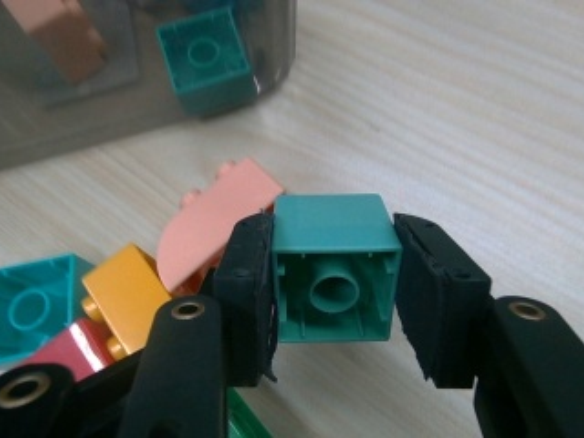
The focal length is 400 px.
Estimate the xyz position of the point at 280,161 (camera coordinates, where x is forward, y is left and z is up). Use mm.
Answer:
(170, 5, 25)

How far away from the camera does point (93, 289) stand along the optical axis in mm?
120

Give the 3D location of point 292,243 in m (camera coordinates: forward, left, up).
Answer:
(0.089, 0.000, -0.006)

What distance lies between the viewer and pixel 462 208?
0.15 meters

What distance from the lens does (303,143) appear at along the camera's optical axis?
172mm

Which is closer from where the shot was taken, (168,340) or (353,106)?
(168,340)

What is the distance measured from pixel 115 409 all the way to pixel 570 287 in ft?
0.49

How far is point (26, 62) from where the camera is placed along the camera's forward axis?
0.658 feet

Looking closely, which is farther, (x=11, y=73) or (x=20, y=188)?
(x=11, y=73)

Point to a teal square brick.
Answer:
(333,274)

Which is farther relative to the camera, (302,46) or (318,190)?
(302,46)

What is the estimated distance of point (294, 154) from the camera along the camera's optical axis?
0.17 meters

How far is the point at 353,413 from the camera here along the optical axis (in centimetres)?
13.1

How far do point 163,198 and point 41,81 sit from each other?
0.09m

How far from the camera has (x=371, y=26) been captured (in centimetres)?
19.6

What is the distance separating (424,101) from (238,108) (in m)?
0.08

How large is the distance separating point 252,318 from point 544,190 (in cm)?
14.0

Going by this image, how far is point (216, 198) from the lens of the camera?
129 mm
